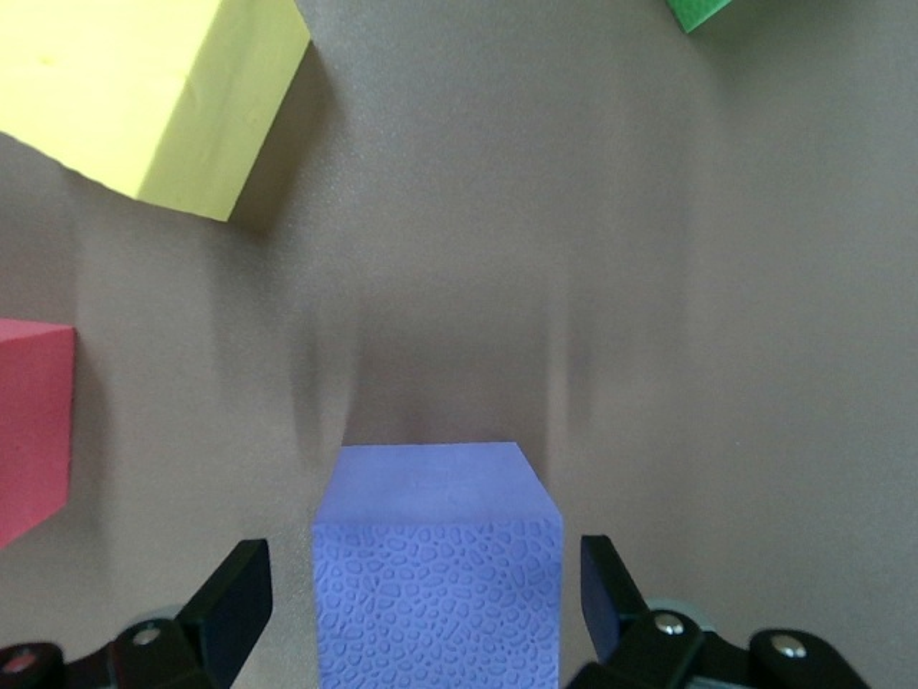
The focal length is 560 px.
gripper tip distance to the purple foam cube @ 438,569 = 3.5 centimetres.
